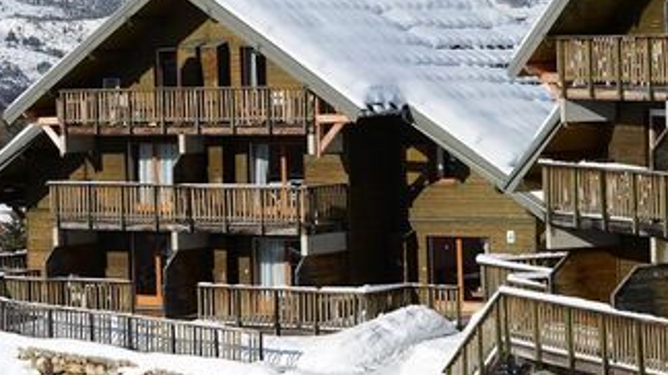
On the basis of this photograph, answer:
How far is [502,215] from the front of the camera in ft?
156

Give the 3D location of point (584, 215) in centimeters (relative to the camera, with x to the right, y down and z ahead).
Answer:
(449, 50, 3707)

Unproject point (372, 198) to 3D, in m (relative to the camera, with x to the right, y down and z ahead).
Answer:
(0.91, 0.27, 49.31)

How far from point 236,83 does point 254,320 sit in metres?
7.08

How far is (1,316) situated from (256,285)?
6.16 metres

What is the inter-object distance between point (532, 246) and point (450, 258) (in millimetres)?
2871

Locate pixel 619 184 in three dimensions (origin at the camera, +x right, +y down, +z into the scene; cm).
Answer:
(497, -5, 3599)

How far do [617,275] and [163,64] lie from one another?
17558mm

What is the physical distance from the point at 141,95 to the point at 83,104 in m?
1.84

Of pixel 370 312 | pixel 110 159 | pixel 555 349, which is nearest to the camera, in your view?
pixel 555 349

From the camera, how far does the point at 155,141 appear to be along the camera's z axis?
53.0 meters

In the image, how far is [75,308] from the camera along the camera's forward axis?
4872 centimetres

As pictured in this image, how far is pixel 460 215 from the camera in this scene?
158 feet

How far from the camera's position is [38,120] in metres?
54.0

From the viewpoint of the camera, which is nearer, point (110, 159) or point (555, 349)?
point (555, 349)

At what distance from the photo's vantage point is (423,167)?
161ft

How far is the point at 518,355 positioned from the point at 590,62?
5493mm

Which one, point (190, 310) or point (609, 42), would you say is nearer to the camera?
point (609, 42)

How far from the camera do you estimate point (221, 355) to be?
146 ft

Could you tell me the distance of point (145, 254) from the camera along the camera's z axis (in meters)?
53.7

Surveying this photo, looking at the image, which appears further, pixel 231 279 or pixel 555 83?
pixel 231 279

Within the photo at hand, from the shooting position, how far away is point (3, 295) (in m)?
52.1

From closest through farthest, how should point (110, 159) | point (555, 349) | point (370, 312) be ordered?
point (555, 349) < point (370, 312) < point (110, 159)
